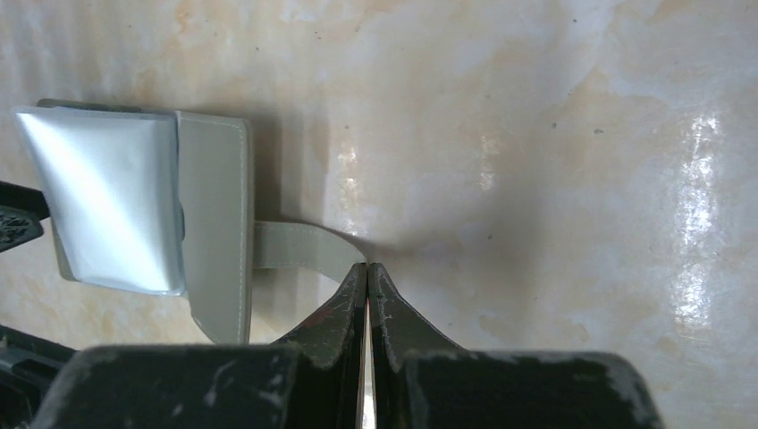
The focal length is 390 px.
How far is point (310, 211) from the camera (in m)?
0.172
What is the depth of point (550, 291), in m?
0.133
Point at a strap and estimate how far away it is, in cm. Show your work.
Pixel: (293, 245)
Edges: (306, 266), (313, 226)
Size in the image = √((313 - 306)² + (266 - 226)²) = 41 px
True size ≈ 1.9 cm
Depth = focal length · true size / size in the image = 390 · 1.9 / 41 = 18.1 cm
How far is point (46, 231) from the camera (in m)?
0.279
